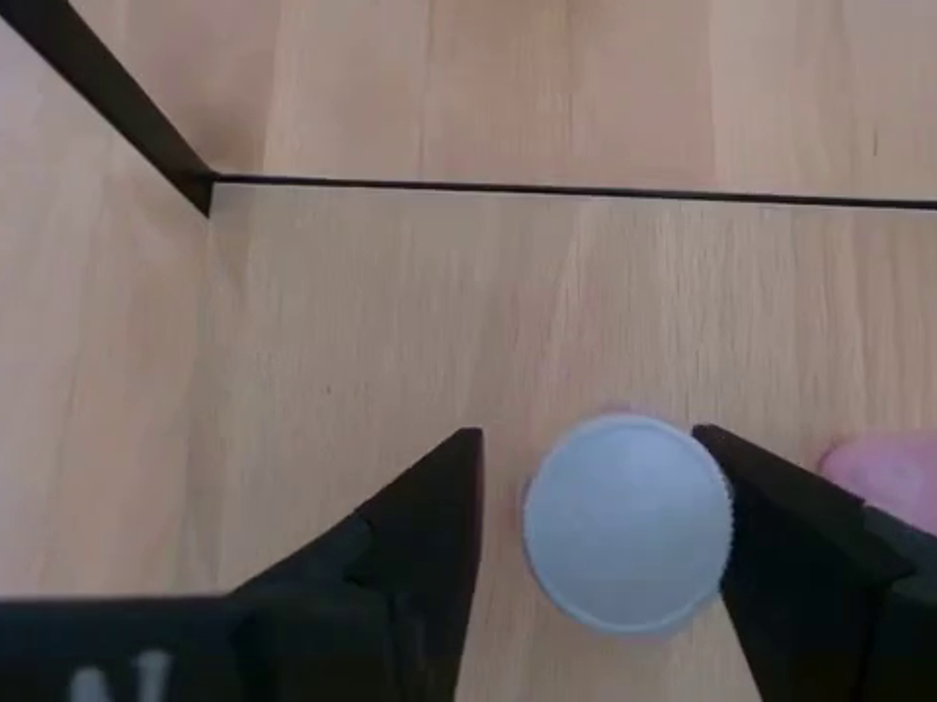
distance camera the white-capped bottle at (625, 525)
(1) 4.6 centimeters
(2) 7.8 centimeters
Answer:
(2)
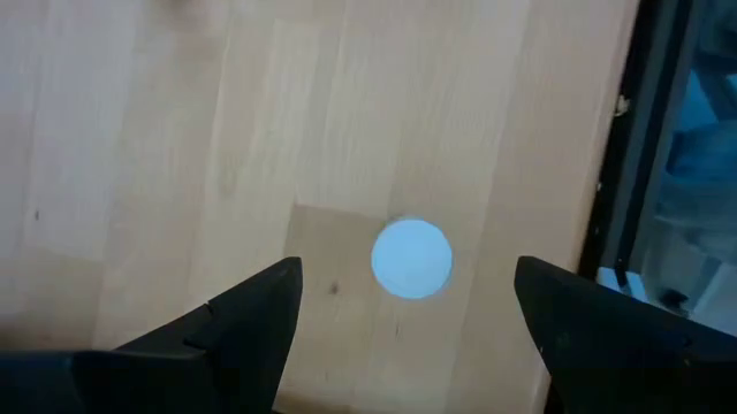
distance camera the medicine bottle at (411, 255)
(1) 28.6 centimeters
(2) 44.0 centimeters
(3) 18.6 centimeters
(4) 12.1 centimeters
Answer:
(4)
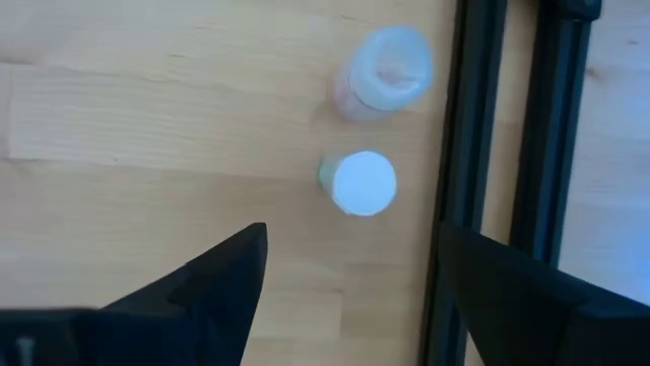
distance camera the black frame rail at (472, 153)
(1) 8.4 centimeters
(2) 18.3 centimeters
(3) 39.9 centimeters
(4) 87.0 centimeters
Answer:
(2)
